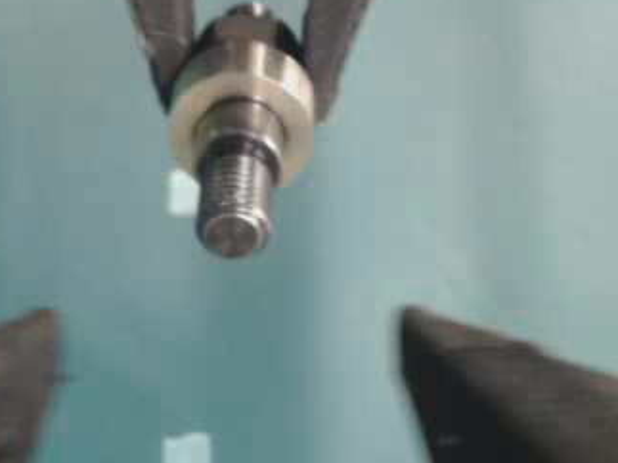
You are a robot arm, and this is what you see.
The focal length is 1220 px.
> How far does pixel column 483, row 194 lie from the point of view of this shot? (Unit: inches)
13.1 inches
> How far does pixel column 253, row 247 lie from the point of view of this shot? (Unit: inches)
6.4 inches
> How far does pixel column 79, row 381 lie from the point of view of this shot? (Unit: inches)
11.5 inches
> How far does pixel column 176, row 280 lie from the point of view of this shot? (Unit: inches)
12.2 inches
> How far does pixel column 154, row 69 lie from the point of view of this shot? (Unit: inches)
7.1 inches
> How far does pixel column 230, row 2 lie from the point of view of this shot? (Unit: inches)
14.1 inches
